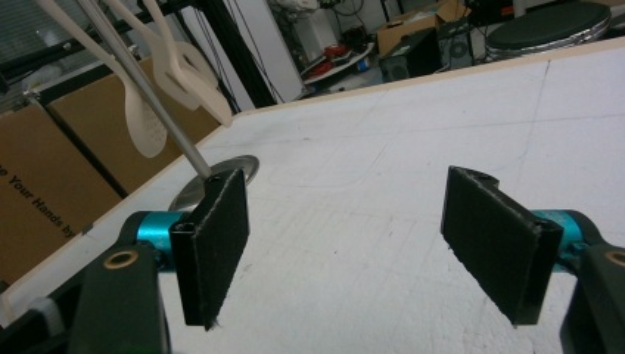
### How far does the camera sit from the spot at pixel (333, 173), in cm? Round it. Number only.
35

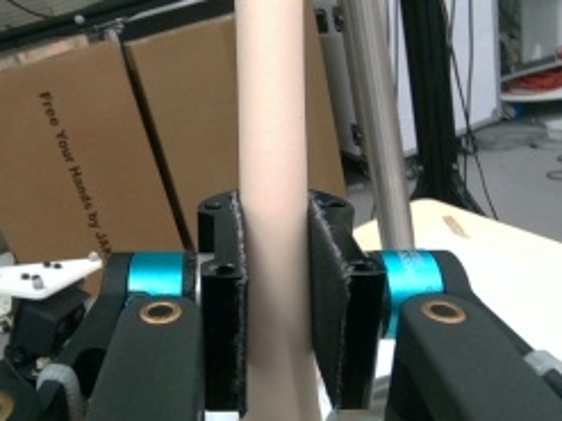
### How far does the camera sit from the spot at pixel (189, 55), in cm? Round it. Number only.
186

